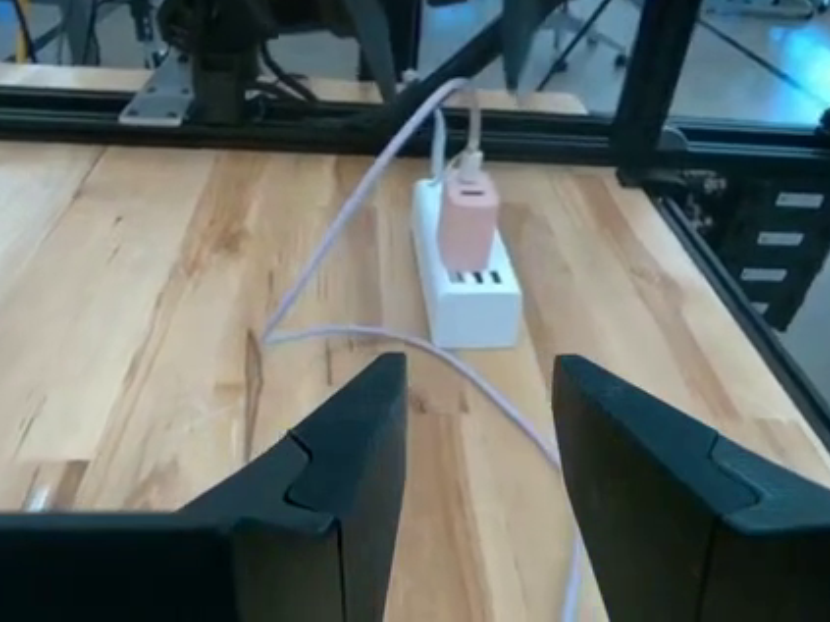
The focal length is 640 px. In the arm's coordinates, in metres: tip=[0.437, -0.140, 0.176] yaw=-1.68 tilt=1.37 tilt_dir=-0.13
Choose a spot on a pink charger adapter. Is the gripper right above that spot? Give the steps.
Pink charger adapter: pixel (467, 226)
Where the gripper would land: below the picture
Offset right in the picture ~ 0.023 m
Offset up in the picture ~ 0.242 m
Picture right, in the arm's axes = (cos(yaw), sin(yaw)) = (cos(-1.68), sin(-1.68)) = (-0.109, -0.994)
Picture up, in the arm's axes = (-sin(yaw), cos(yaw)) = (0.994, -0.109)
Move = offset right * picture right + offset up * picture up = 0.023 * (-0.109, -0.994) + 0.242 * (0.994, -0.109) = (0.238, -0.049) m
New position = tip + move = (0.437, -0.140) + (0.238, -0.049) = (0.675, -0.189) m
Length of the move = sqrt(0.238**2 + (-0.049)**2) = 0.243 m
Lined up (within 0.02 m)? 0.243 >= 0.02, so no
